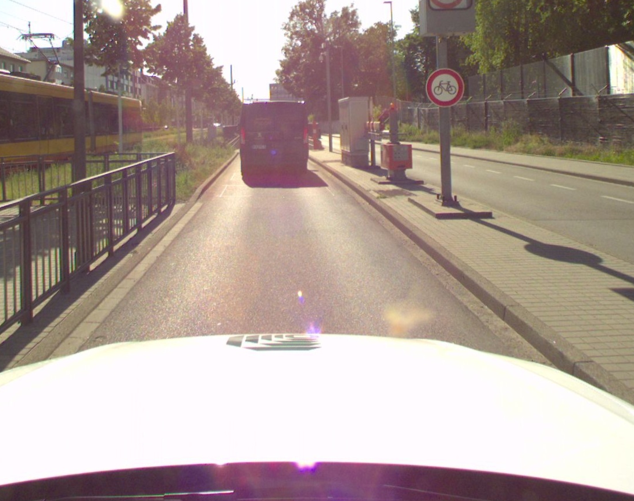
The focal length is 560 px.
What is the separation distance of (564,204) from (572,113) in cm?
1317

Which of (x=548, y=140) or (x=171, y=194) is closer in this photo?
(x=171, y=194)

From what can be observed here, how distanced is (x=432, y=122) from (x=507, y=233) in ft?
108

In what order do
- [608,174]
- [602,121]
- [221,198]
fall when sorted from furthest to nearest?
[602,121], [608,174], [221,198]

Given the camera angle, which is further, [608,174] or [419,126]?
[419,126]

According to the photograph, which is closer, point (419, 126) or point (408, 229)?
point (408, 229)

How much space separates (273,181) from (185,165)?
9.17 feet

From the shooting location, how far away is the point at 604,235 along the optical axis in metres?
7.72

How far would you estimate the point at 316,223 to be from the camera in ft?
27.5

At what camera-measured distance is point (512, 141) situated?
2475cm

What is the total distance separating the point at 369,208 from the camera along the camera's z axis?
377 inches

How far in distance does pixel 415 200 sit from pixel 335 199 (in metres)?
1.90

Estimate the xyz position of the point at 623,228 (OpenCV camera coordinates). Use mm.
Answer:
(4175, -359, 8283)

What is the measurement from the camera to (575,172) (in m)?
15.8

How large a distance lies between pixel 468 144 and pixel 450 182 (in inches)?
625

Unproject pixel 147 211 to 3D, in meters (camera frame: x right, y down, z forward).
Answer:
(-2.54, -0.56, 8.33)

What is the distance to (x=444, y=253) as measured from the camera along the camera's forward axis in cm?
623

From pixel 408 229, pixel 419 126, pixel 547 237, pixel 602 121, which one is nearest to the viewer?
pixel 547 237

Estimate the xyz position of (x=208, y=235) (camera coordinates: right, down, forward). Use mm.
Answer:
(-1436, -192, 7465)

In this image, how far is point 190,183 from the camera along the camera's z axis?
41.1ft

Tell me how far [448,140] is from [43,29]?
20279 mm

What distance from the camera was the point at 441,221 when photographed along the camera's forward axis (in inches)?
308

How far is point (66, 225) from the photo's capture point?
4981 mm
